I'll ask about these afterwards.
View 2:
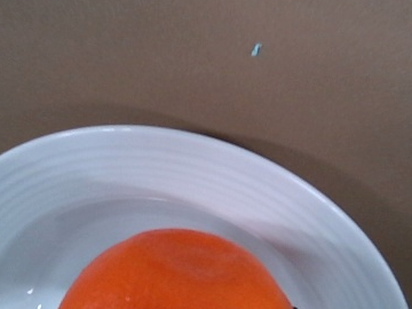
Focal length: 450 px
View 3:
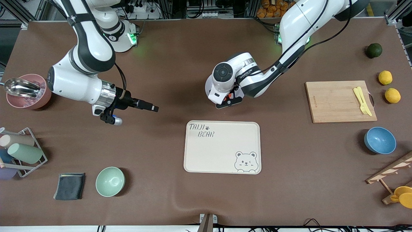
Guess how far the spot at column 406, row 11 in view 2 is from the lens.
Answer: 6.1 inches
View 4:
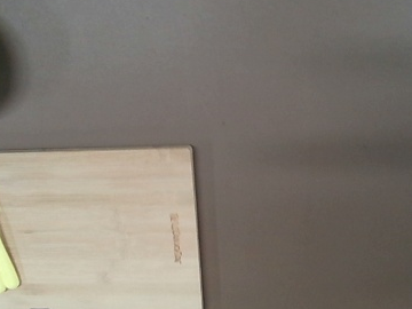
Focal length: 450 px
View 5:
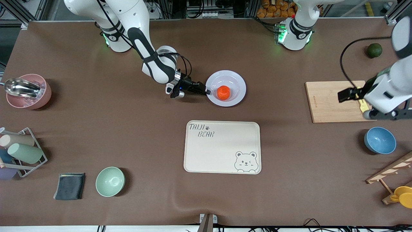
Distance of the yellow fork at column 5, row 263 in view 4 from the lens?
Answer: 23.3 inches
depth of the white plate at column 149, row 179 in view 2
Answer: 6.8 inches
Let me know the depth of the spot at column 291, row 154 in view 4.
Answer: 20.9 inches
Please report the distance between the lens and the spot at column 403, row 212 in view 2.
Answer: 7.1 inches
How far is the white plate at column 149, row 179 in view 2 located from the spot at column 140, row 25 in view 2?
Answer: 2.3 inches
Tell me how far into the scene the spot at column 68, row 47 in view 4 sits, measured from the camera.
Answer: 20.5 inches
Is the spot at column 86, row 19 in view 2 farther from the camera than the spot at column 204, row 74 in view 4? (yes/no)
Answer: no
